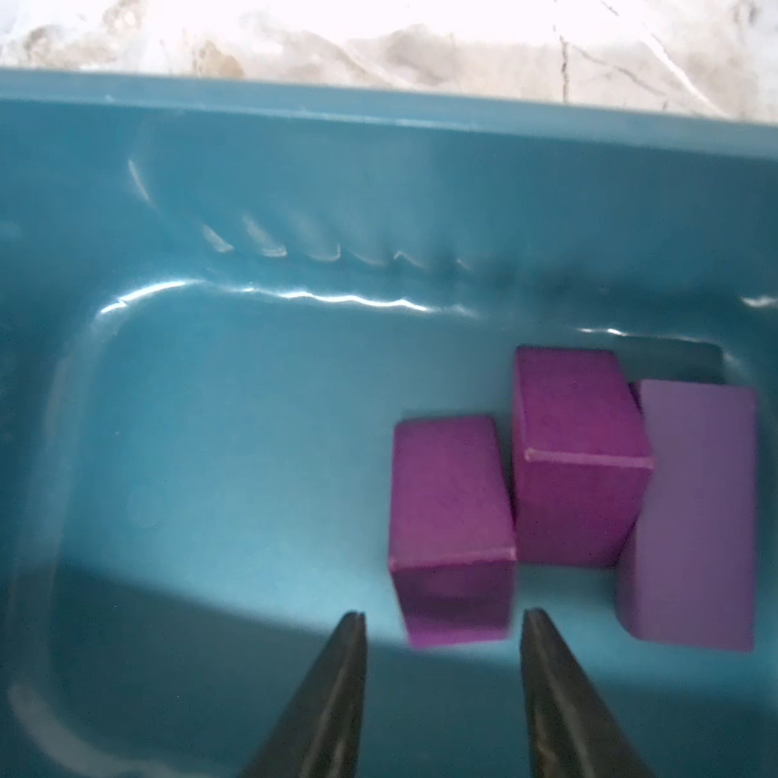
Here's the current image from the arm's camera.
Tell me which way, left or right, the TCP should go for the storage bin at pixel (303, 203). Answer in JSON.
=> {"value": "left"}
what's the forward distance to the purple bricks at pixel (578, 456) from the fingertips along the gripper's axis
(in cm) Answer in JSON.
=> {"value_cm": 1.9}
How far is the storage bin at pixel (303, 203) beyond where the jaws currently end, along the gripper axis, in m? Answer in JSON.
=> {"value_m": 0.043}
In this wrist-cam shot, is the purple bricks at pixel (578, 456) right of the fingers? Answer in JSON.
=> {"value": true}
